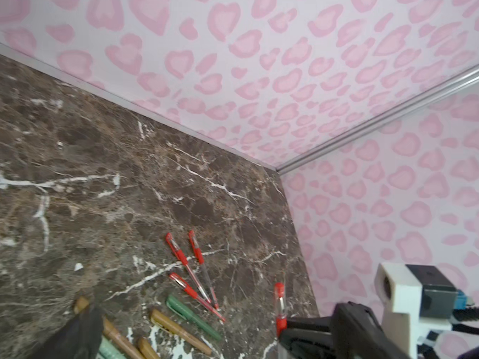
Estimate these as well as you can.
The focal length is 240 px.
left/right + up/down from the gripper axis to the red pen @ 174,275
left: 0.075 meters; down: 0.241 meters
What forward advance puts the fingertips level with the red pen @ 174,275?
~0.240 meters
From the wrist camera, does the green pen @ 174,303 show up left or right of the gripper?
left
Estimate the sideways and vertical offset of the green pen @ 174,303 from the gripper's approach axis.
left: 0.071 meters; down: 0.261 meters
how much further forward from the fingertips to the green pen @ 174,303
~0.203 meters
